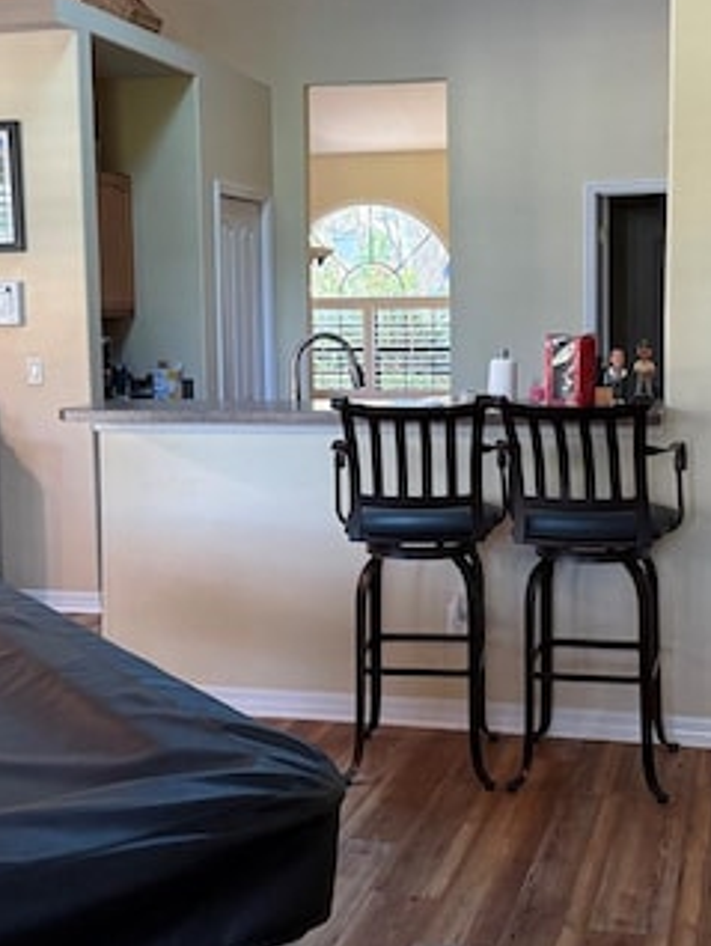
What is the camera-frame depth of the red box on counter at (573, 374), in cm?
348.6
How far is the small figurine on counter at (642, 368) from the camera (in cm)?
367.2
